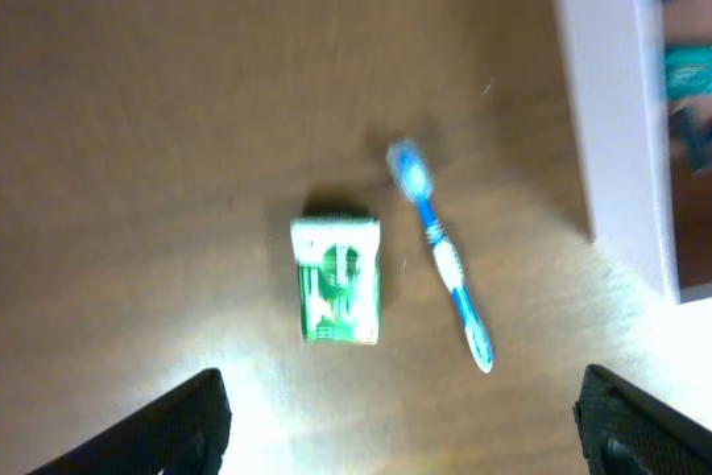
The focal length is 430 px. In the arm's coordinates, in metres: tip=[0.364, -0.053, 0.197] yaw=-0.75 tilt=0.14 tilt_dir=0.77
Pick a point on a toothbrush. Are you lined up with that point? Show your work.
Toothbrush: at (410, 172)
Spot straight below the gripper: (404, 194)
Offset right in the picture ≈ 0.003 m
Offset up in the picture ≈ 0.017 m
Picture right, in the arm's axes = (cos(yaw), sin(yaw)) = (cos(-0.75), sin(-0.75)) = (0.732, -0.682)
Picture up, in the arm's axes = (-sin(yaw), cos(yaw)) = (0.682, 0.732)
Move = offset right · picture right + offset up · picture up = 0.003 · (0.732, -0.682) + 0.017 · (0.682, 0.732) = (0.014, 0.010) m
New position = tip + move = (0.364, -0.053) + (0.014, 0.010) = (0.378, -0.043) m
Length of the move = √(0.014² + 0.010²) = 0.017 m
Lined up (within 0.02 m)? 0.017 < 0.02, so yes
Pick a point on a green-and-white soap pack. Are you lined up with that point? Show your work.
Green-and-white soap pack: at (334, 242)
Spot straight below the gripper: (404, 194)
Offset right in the picture ≈ -0.045 m
Offset up in the picture ≈ -0.027 m
Picture right, in the arm's axes = (cos(yaw), sin(yaw)) = (cos(-0.75), sin(-0.75)) = (0.732, -0.682)
Picture up, in the arm's axes = (-sin(yaw), cos(yaw)) = (0.682, 0.732)
Move = offset right · picture right + offset up · picture up = -0.045 · (0.732, -0.682) + (-0.027) · (0.682, 0.732) = (-0.051, 0.011) m
New position = tip + move = (0.364, -0.053) + (-0.051, 0.011) = (0.313, -0.042) m
Length of the move = √((-0.051)² + 0.011²) = 0.052 m
Lined up (within 0.02 m)? 0.052 ≥ 0.02, so no
